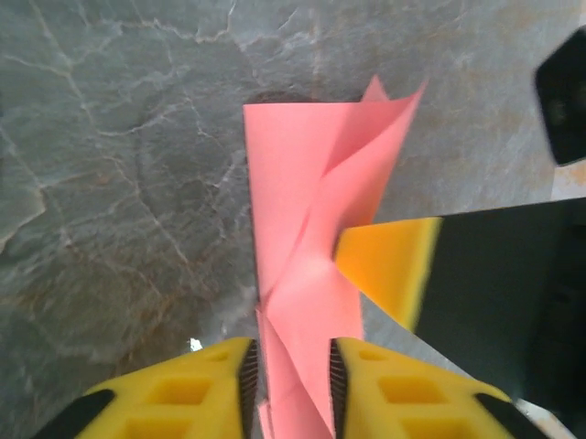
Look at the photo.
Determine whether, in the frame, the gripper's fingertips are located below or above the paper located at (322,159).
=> below
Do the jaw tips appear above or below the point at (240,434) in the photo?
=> above
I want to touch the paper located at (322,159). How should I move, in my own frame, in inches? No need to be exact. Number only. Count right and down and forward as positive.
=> (0, -1, 2)
